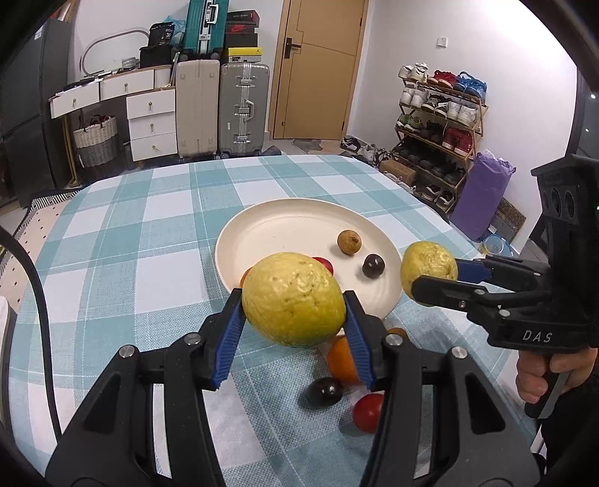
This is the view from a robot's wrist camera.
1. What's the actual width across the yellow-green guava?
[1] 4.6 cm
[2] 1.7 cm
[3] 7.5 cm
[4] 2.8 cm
1
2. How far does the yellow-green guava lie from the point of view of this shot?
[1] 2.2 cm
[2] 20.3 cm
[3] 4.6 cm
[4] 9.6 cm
4
